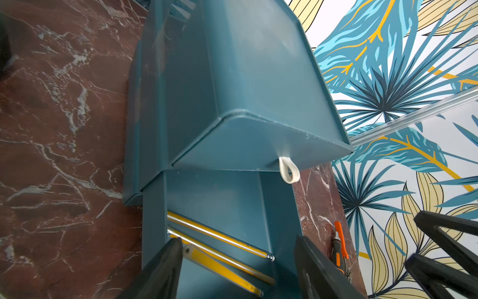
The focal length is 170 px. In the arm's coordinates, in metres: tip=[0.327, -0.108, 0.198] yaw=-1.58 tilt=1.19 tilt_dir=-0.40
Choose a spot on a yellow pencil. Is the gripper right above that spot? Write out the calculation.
Yellow pencil: pixel (176, 218)
Going straight down, the gripper lands at: (137, 253)
Gap right in the image ≈ 0.005 m
Gap up in the image ≈ 0.028 m
Image right, in the arm's axes = (cos(yaw), sin(yaw)) = (cos(-1.58), sin(-1.58)) = (-0.009, -1.000)
Image up, in the arm's axes = (-sin(yaw), cos(yaw)) = (1.000, -0.009)
Move = gap right × image right + gap up × image up = 0.005 × (-0.009, -1.000) + 0.028 × (1.000, -0.009) = (0.028, -0.005) m
Goal = tip + move = (0.327, -0.108) + (0.028, -0.005) = (0.355, -0.113) m
Distance to move = √(0.028² + (-0.005)²) = 0.028 m
Lined up (within 0.02 m)? 0.028 ≥ 0.02, so no
